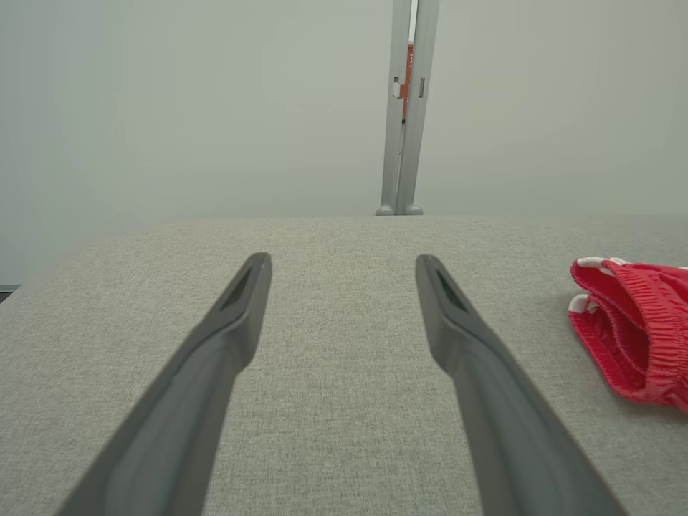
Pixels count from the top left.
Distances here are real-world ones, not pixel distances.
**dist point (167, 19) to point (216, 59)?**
around 96 millimetres

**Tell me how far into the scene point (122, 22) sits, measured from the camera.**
around 551 millimetres

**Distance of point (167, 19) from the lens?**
around 557 millimetres

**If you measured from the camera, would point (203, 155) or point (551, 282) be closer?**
point (551, 282)

